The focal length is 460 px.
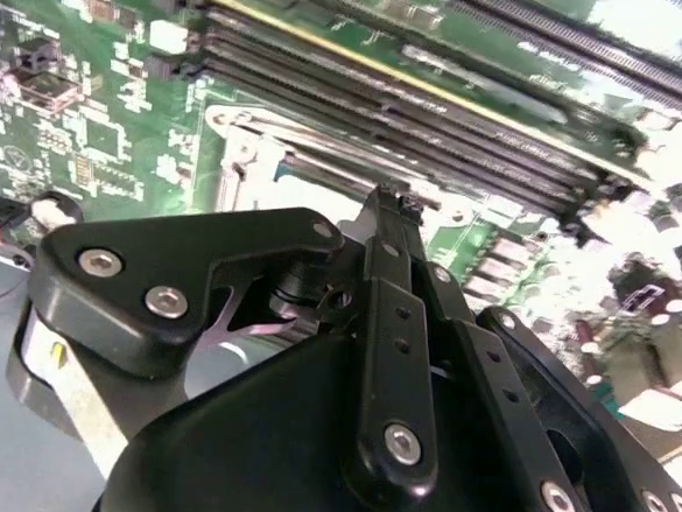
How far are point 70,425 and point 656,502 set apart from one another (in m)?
0.101

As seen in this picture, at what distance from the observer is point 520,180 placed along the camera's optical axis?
6.11 inches

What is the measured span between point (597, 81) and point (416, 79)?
0.060 m

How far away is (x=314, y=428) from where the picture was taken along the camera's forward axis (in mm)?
68

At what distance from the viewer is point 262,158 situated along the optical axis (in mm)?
166

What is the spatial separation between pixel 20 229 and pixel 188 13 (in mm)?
161

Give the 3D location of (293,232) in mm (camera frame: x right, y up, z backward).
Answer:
(-11, 5, -105)

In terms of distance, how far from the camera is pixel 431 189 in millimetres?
164

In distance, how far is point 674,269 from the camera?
16.6cm

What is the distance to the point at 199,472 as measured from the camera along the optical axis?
0.180 ft

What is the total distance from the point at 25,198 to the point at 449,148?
0.634 feet

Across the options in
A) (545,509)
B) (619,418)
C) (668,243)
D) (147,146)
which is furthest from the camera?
(619,418)

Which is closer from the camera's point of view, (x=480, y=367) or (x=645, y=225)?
(x=480, y=367)

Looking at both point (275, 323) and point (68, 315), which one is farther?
point (275, 323)

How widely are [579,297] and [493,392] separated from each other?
125mm

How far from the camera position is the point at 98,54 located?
0.528 feet

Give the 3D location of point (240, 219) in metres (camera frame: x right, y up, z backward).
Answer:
(-0.022, 0.008, -0.100)

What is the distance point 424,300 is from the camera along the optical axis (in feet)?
0.376

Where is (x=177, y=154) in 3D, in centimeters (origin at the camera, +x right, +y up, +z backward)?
(-6.4, 4.0, -18.1)

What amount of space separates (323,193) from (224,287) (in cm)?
8.5

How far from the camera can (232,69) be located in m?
0.150

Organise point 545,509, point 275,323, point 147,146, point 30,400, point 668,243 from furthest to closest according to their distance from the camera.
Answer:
point 147,146 > point 668,243 > point 275,323 > point 30,400 > point 545,509

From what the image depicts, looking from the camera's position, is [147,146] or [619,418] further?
[619,418]
